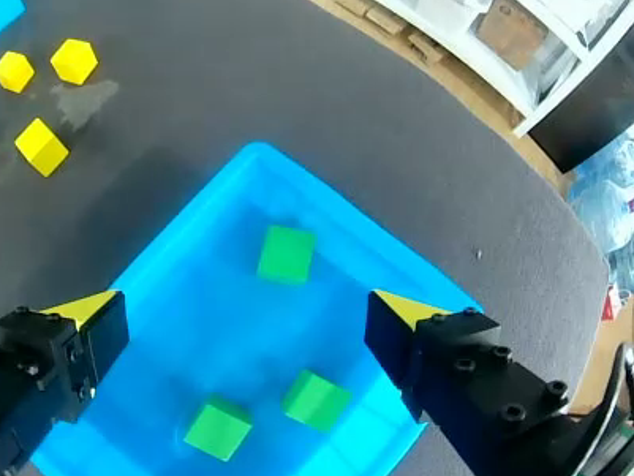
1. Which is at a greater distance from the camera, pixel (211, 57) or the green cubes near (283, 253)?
pixel (211, 57)
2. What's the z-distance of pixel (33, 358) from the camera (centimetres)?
4.9
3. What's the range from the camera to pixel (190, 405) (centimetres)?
19.2
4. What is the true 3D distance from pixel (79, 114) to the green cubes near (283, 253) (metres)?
0.216
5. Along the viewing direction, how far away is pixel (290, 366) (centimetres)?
21.1
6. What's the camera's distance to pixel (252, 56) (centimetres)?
26.7
